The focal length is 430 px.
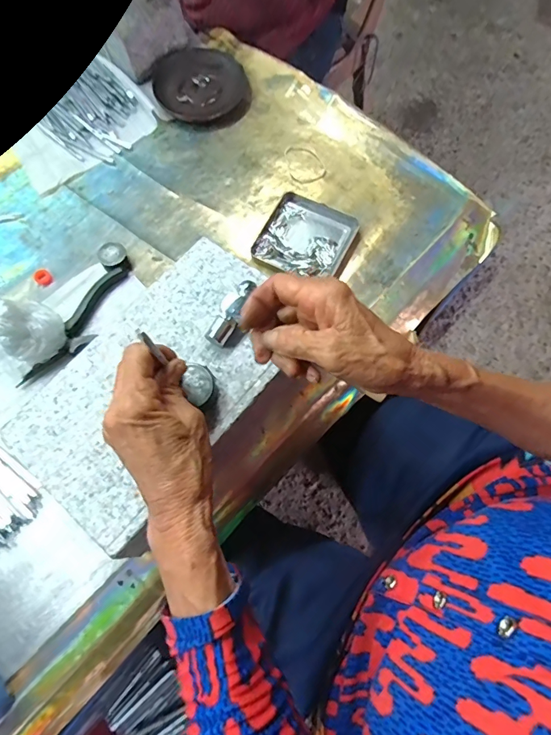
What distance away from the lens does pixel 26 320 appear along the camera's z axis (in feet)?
1.35

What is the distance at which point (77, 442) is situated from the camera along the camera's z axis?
1.112ft

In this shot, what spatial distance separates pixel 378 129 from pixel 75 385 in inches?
18.00

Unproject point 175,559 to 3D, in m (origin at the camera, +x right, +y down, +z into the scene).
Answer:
(-0.059, 0.114, 0.257)

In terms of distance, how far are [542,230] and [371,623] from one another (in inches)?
45.04

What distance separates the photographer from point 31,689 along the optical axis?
1.149 ft

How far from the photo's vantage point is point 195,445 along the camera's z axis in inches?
10.56

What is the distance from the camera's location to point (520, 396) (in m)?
0.29

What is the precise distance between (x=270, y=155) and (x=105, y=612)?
0.53 meters

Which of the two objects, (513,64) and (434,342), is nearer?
(434,342)

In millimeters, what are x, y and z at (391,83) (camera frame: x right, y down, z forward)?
(385, -943, 1434)

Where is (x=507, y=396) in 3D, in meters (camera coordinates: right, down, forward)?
(0.156, 0.020, 0.291)

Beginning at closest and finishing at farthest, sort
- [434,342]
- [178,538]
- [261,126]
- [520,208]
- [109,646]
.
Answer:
[178,538] → [109,646] → [261,126] → [434,342] → [520,208]

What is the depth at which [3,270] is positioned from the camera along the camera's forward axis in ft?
1.62

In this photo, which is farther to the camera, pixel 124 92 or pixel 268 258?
pixel 124 92

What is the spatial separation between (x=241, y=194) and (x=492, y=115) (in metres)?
1.21

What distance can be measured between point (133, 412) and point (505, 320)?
101.3 centimetres

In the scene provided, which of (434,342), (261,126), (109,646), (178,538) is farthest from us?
(434,342)

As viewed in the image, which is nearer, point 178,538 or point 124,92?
point 178,538

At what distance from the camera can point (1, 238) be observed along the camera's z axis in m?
0.51

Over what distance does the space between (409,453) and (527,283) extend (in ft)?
2.74

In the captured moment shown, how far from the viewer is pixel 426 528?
375mm

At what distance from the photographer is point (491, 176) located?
1217mm
